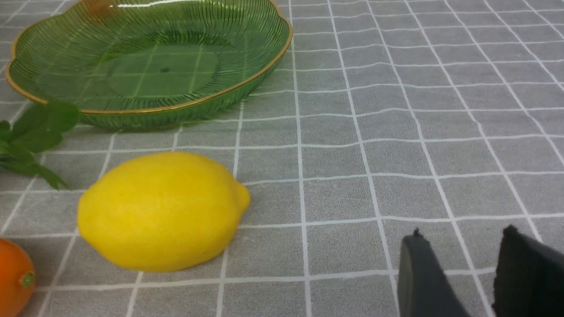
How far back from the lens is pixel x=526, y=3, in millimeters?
Around 503mm
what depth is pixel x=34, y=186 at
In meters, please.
Around 0.310m
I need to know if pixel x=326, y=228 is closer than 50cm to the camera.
Yes
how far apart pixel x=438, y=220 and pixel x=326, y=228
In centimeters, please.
Around 7.0cm
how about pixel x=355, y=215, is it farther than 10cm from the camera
Yes
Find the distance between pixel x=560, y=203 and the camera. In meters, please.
Around 0.274m
